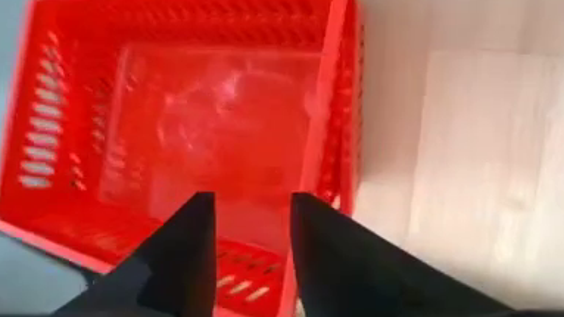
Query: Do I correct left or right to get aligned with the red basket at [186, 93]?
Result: left
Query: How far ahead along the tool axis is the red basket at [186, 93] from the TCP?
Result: 131 millimeters
